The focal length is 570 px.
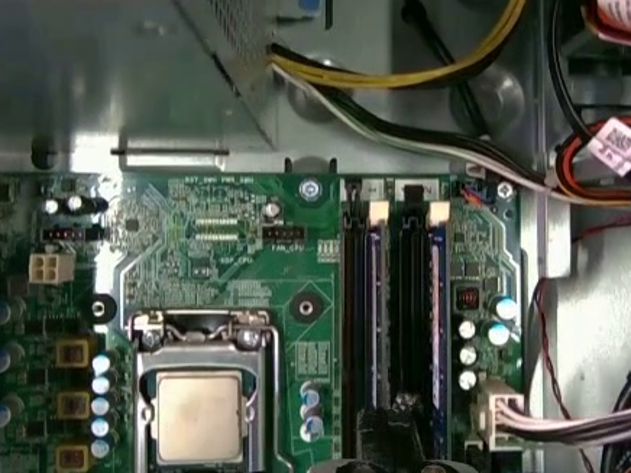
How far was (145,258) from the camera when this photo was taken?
0.21 m

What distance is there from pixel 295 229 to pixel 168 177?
0.05 meters

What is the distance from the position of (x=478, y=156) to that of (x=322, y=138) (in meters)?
0.06

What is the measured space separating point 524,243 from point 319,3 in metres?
0.12

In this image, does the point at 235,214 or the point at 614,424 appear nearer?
the point at 614,424

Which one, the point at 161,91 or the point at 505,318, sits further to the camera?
the point at 505,318

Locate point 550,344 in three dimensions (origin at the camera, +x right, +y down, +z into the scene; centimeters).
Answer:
(9.4, 4.3, 22.5)

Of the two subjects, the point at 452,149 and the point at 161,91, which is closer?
the point at 161,91

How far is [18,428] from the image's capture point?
215mm

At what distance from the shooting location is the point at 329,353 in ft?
0.70

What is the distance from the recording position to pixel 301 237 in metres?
0.21

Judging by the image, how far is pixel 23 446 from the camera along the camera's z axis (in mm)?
216

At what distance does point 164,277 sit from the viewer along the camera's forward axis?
215 mm

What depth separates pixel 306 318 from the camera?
0.700ft

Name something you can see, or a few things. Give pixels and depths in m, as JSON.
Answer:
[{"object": "processor", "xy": [197, 415], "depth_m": 0.209}, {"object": "grey power-supply box", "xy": [34, 42], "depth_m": 0.092}]

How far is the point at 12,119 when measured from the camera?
6.28 inches

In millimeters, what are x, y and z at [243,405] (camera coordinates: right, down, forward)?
(-25, 60, 209)

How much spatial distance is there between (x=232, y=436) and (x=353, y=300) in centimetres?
6.5
